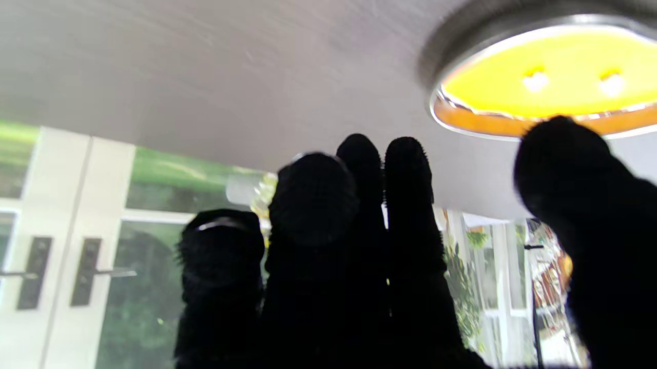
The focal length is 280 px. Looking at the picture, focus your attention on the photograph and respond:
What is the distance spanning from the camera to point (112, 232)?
1.077 feet

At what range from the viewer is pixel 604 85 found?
7.49 inches

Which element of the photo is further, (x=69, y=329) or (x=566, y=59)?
(x=69, y=329)

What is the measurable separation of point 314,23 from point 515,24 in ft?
0.332

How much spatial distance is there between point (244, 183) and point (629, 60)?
0.427m

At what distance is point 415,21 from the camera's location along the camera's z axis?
0.489ft

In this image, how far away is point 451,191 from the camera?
1.777ft

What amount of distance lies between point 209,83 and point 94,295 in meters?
0.289

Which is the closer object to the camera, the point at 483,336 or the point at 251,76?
the point at 251,76

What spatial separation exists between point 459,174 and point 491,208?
36.2cm

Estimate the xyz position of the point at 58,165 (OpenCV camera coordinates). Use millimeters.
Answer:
(-303, -18, 302)

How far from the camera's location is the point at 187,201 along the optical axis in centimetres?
38.3

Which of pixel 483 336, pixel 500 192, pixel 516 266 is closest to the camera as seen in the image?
pixel 500 192

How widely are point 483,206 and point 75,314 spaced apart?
75.0 cm

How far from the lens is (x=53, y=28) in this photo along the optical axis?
0.521 ft

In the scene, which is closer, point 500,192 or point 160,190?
point 160,190

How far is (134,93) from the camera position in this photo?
225mm

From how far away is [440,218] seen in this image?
2.573 ft

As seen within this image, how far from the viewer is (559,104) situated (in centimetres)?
22.0

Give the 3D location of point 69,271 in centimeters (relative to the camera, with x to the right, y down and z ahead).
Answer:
(-29.1, 9.7, 30.1)

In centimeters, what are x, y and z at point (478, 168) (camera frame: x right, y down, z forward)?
(19.9, -1.9, 39.0)

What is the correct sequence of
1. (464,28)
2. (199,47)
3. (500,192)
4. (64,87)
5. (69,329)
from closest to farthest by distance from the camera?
(464,28) < (199,47) < (64,87) < (69,329) < (500,192)

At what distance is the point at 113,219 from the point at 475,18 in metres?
0.405
